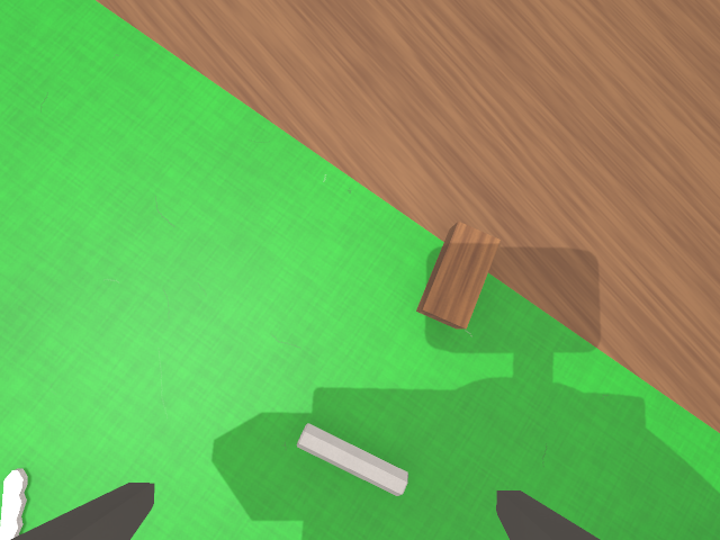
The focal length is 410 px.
The z-distance from the camera to the block at [458, 276] is 166 millimetres.
In the real scene, point [512, 236] and the block at [458, 276] are separated by 38 millimetres, point to point.
Looking through the camera, point [712, 204] is about 193 millimetres away.
The image puts point [564, 471] at a depth of 171 millimetres.
